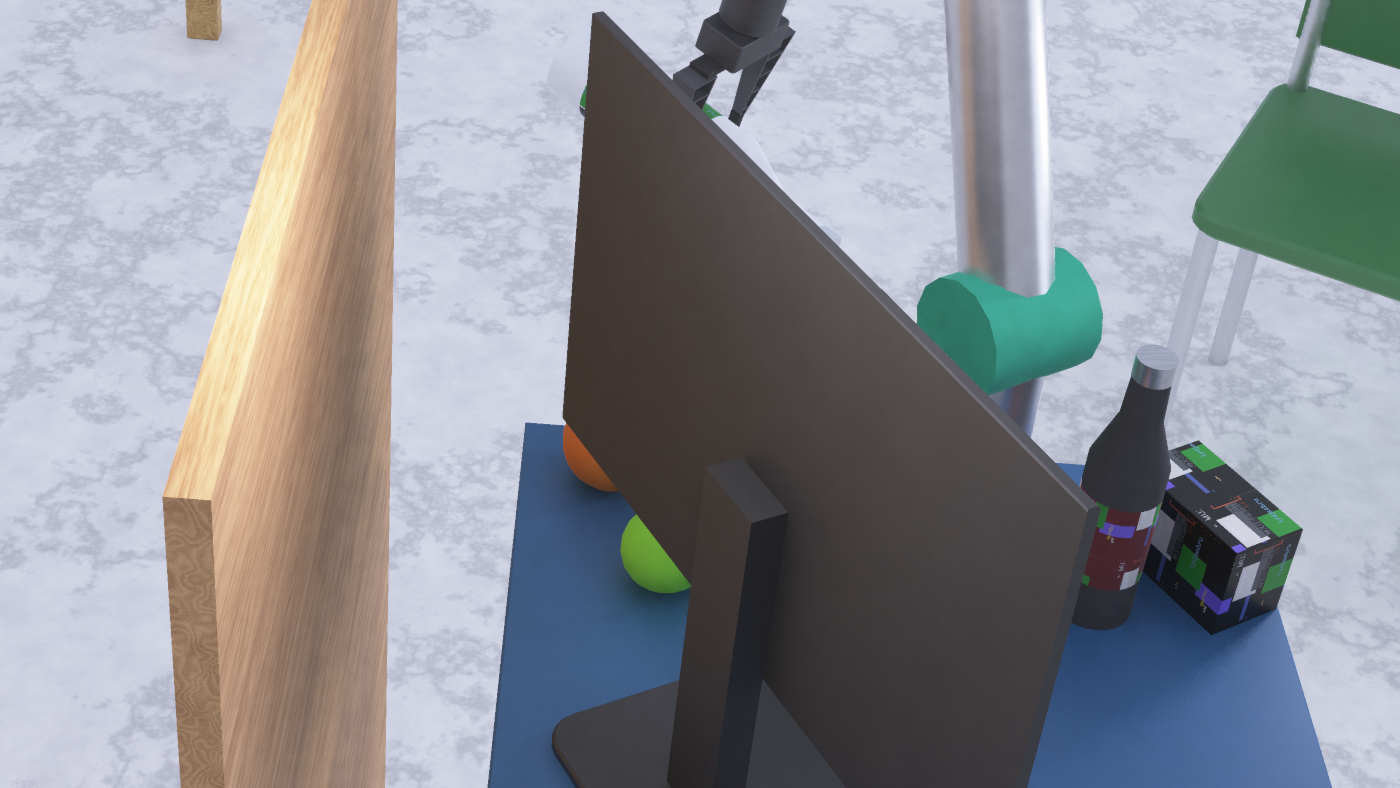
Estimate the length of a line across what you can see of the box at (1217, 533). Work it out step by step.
Actual size ≈ 10.3 cm
Opposite edges: (1167, 594), (1256, 489)
Apparent size = √((1256 − 1167)² + (594 − 489)²) = 138 px
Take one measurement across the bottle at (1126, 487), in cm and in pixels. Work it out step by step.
Actual size ≈ 5.8 cm
Opposite edges: (1082, 475), (1162, 498)
Apparent size = √((1162 − 1082)² + (498 − 475)²) = 83 px
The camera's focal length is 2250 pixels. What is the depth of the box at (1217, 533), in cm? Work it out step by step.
Depth = focal length × actual size ÷ apparent size = 2250 × 10.3 ÷ 138 = 167.9 cm
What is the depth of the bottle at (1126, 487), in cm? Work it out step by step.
Depth = focal length × actual size ÷ apparent size = 2250 × 5.8 ÷ 83 = 157.2 cm
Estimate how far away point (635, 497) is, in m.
1.50
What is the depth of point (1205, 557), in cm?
166.3
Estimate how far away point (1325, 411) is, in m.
3.23
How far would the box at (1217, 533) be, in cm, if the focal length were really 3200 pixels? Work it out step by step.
Depth = focal length × actual size ÷ apparent size = 3200 × 10.3 ÷ 138 = 238.8 cm
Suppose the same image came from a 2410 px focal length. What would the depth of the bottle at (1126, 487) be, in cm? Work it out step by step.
Depth = focal length × actual size ÷ apparent size = 2410 × 5.8 ÷ 83 = 168.4 cm
